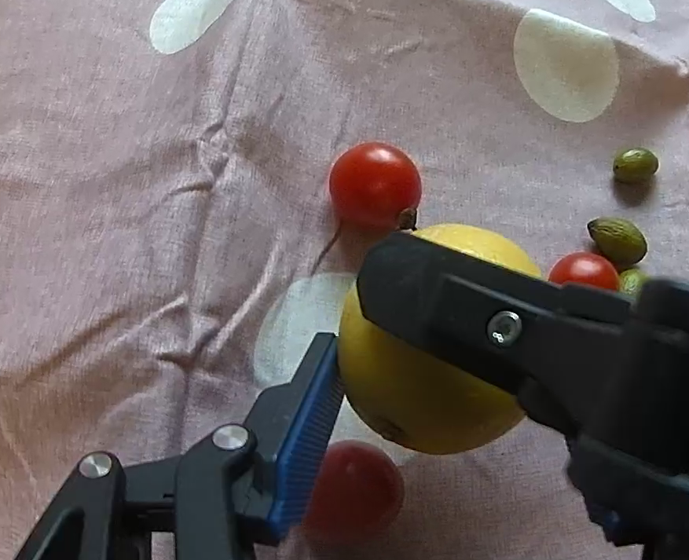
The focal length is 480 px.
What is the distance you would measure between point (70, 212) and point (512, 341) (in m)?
0.158

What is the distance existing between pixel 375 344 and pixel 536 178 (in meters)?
0.143

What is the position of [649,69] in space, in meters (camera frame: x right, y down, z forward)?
(0.170, -0.120, 0.215)

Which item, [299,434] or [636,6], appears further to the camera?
[636,6]

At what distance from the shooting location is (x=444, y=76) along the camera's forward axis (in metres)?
0.201

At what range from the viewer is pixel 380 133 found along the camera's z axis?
191mm

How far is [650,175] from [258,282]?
196mm

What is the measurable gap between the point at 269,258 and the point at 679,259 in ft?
0.607

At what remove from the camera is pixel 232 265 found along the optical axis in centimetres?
14.2

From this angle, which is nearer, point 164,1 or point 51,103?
point 51,103

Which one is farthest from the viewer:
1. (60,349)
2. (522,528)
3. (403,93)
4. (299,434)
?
(403,93)

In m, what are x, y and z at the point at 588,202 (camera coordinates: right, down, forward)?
(0.113, -0.035, 0.202)

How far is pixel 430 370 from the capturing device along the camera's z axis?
0.296 ft

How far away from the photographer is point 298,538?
0.126 metres

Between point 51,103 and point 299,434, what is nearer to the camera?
point 299,434

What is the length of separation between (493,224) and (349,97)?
0.080 meters

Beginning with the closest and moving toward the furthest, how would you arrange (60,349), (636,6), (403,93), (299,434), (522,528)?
(299,434) < (60,349) < (522,528) < (403,93) < (636,6)

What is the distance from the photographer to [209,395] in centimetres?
12.8

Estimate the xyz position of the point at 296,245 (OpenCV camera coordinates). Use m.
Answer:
(-0.017, -0.012, 0.166)

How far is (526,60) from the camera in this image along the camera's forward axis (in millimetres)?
209

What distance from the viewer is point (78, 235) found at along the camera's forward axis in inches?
5.79

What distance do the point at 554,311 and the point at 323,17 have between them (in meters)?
0.184

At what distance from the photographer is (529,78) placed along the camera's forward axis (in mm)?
210
